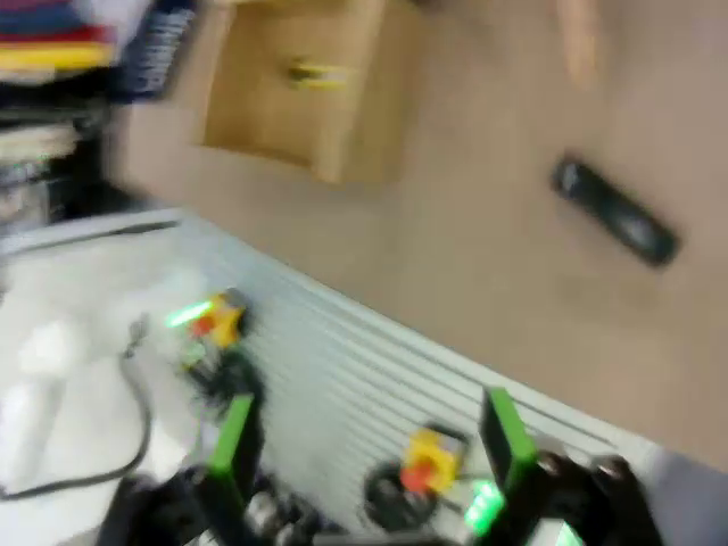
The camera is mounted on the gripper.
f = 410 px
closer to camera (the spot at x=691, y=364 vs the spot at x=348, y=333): the spot at x=691, y=364
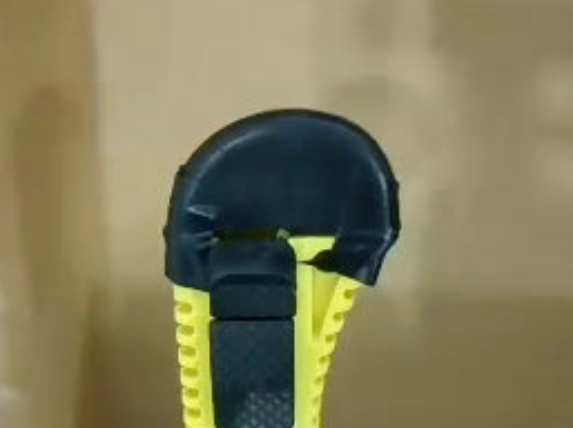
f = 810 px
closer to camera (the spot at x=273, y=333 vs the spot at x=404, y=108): the spot at x=273, y=333
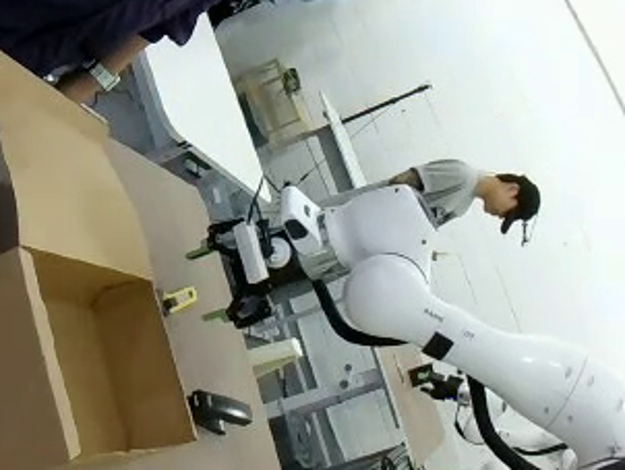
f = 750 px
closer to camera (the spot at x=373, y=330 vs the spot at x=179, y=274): the spot at x=373, y=330
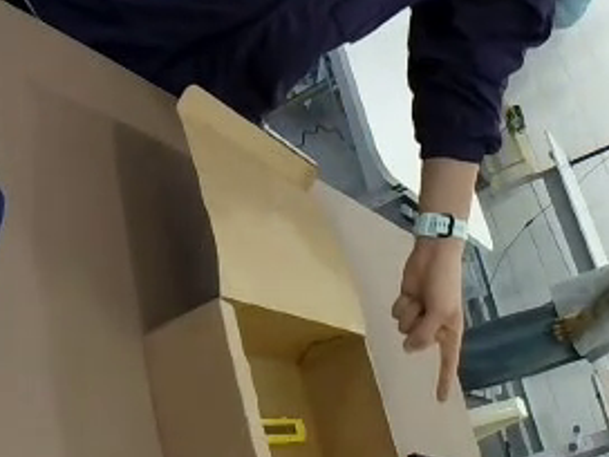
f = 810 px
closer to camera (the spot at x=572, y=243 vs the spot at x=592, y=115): the spot at x=572, y=243
